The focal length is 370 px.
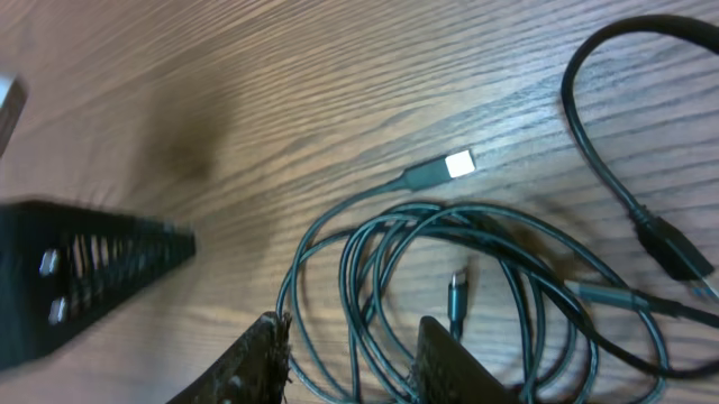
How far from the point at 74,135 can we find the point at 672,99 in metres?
0.487

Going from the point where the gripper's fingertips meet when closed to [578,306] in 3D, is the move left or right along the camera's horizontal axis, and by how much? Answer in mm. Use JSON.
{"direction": "right", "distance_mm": 107}

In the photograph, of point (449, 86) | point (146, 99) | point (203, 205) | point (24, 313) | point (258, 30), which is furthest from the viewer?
point (146, 99)

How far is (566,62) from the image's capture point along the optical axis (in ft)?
0.587

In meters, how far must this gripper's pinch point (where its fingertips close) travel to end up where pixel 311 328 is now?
0.180

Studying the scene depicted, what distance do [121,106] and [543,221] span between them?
1.193ft

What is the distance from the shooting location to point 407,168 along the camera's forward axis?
0.216m

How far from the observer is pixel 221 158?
0.287 meters

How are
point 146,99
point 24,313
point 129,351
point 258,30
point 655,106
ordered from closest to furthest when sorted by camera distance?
point 24,313 → point 655,106 → point 258,30 → point 146,99 → point 129,351

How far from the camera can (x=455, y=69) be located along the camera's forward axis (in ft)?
0.665

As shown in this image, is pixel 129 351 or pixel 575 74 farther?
pixel 129 351

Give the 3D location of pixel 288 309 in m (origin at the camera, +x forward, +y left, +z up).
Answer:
(0.270, 0.051, -0.081)

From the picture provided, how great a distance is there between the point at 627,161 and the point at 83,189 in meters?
0.463

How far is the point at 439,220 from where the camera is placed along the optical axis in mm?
206

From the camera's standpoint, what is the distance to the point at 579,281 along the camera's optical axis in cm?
18.5

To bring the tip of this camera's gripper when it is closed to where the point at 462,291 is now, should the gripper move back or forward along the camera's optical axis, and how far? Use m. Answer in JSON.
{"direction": "forward", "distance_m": 0.105}

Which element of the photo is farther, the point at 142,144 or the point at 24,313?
the point at 142,144

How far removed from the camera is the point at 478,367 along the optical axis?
6.6cm

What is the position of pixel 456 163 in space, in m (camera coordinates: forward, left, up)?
(0.200, -0.055, 0.020)

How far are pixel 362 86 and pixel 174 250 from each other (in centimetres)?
14.4

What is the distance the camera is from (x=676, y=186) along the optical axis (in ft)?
0.538

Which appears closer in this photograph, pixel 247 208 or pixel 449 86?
pixel 449 86

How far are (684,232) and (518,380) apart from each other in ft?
0.364

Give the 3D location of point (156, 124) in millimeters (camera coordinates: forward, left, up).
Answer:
(319, 176, 67)

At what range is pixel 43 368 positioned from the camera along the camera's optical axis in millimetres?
451

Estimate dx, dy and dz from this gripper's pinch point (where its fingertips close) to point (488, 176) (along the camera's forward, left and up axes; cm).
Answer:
(10.5, -7.3, 4.8)

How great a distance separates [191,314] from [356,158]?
0.692 feet
